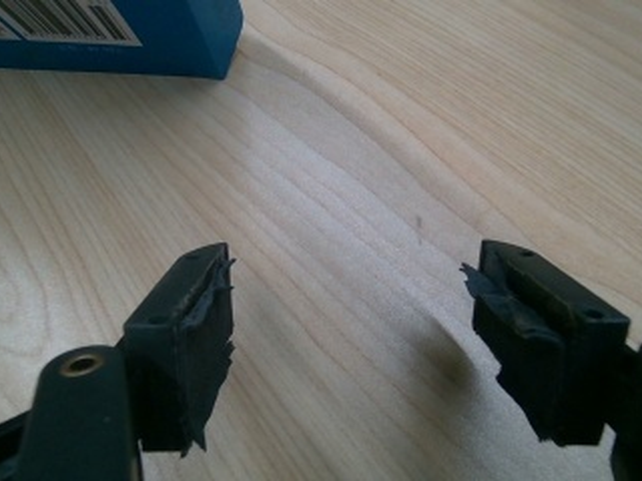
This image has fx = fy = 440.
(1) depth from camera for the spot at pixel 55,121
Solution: 6.0 inches
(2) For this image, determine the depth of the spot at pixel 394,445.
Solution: 4.0 inches
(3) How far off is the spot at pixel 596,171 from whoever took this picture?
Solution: 5.7 inches
